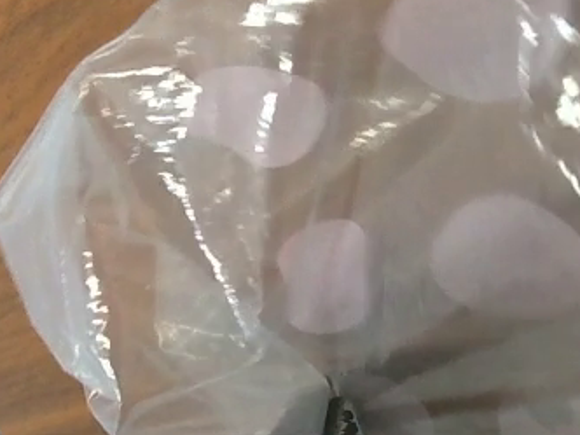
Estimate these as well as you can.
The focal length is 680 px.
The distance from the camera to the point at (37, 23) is 15.5 centimetres.
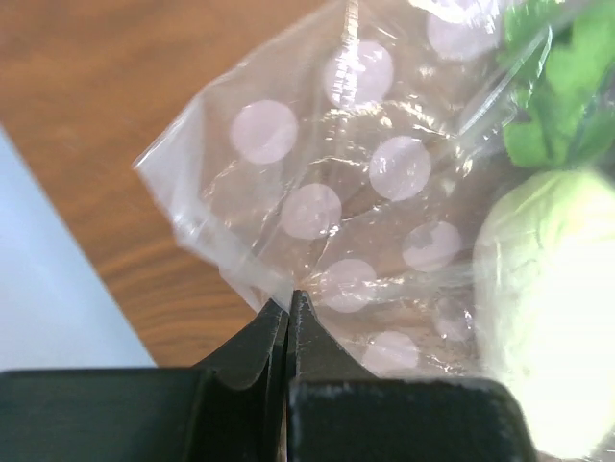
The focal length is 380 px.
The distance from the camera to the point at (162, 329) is 25.0 centimetres.
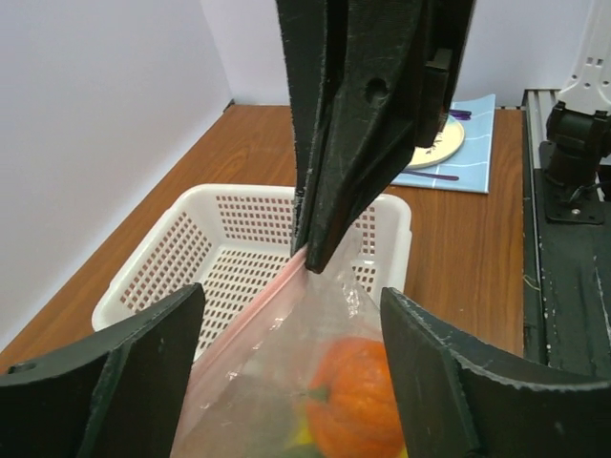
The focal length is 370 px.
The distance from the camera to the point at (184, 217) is 56.5 centimetres.
